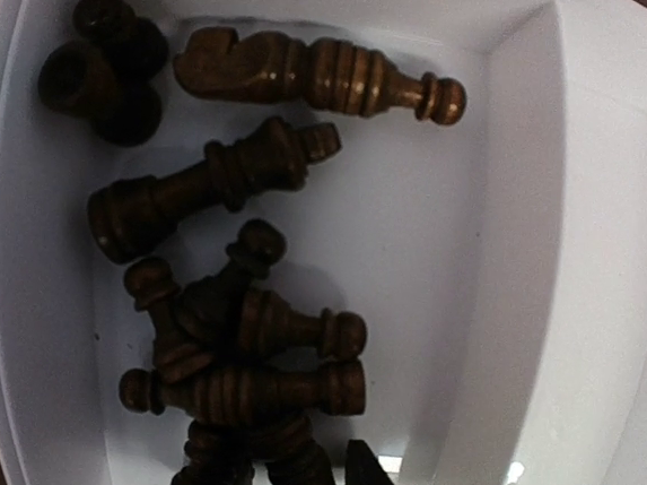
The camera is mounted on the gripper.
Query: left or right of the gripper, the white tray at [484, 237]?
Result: right
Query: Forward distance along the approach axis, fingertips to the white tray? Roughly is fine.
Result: 2 centimeters
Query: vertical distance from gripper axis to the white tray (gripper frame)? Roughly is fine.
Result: 6 centimeters up
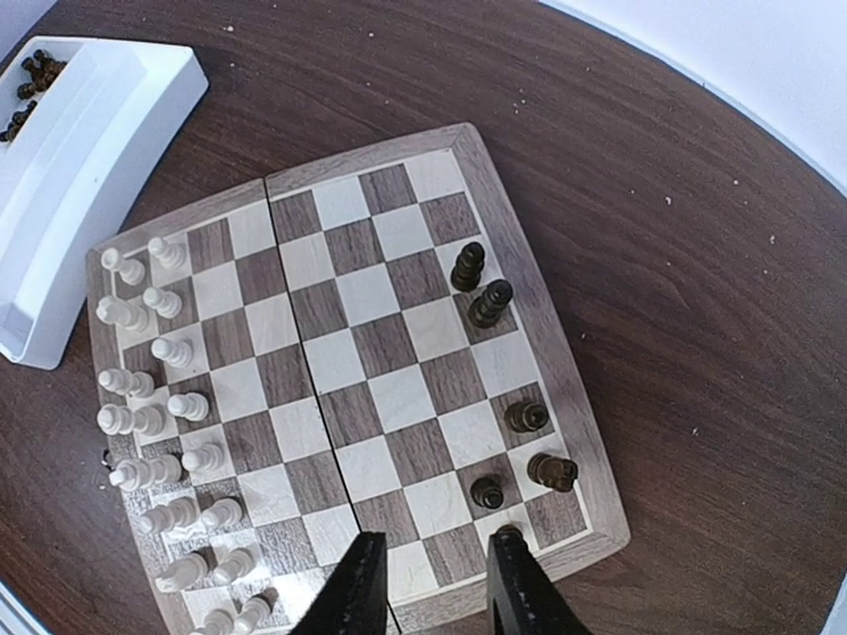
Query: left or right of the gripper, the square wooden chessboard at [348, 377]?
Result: left
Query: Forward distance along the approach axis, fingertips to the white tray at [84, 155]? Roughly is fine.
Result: 25 centimeters
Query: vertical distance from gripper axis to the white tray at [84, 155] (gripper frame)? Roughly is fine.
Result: 10 centimeters up
